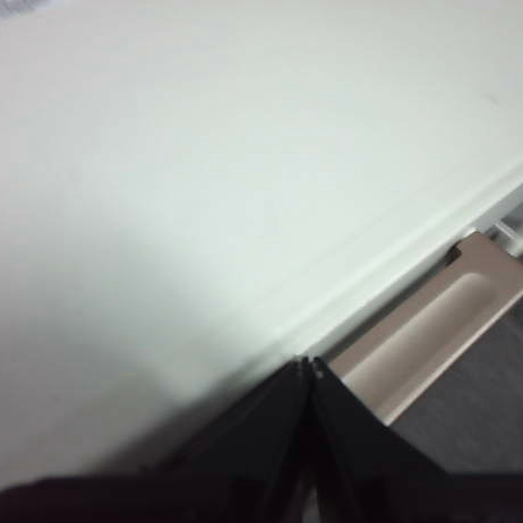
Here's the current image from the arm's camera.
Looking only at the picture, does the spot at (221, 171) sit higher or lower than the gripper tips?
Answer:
higher
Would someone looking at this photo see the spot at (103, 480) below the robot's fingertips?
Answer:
yes
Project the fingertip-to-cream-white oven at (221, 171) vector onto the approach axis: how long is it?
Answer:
approximately 64 millimeters
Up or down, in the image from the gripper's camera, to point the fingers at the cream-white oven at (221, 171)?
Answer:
up
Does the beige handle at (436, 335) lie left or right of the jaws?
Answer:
right
